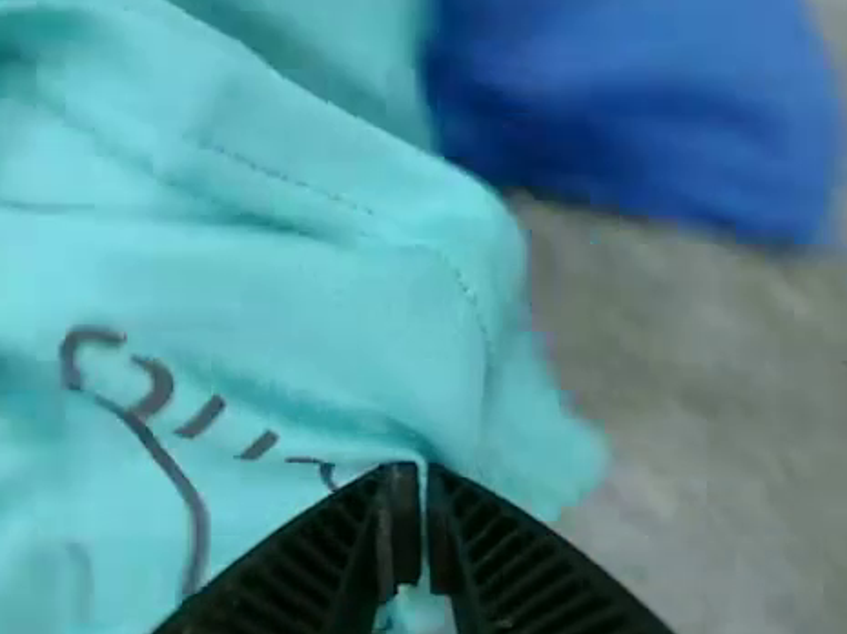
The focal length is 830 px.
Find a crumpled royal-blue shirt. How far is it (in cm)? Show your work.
Pixel: (622, 70)
Opposite edges: (427, 86), (835, 86)
Size in pixels = 835 − 427 = 408 px
Physical size ≈ 9.2 cm
Distance from the camera = focal length × physical size ÷ size in pixels = 830 × 9.2 ÷ 408 = 18.7 cm
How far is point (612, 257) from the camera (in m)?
0.20
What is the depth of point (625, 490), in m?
0.21
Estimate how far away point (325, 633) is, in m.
0.09
